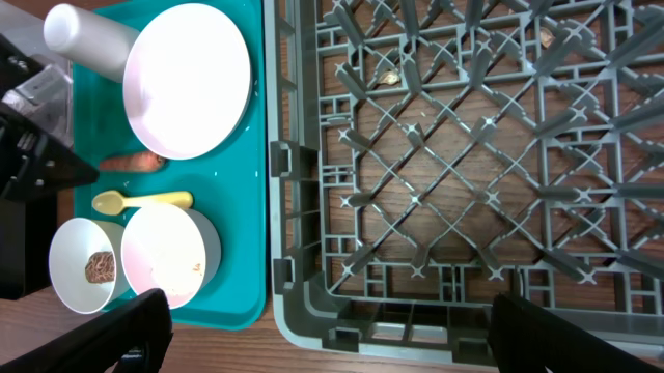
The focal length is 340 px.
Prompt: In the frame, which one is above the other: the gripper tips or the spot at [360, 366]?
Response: The gripper tips.

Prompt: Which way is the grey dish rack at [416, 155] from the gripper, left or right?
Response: Right.

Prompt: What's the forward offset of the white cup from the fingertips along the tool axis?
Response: 342 millimetres.

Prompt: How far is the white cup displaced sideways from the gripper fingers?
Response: Left: 277 millimetres.

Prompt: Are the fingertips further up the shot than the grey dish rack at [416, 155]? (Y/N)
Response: N.

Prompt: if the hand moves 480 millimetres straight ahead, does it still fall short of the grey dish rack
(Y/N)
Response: N.

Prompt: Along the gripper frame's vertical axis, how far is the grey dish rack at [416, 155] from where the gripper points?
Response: Down: 40 millimetres.

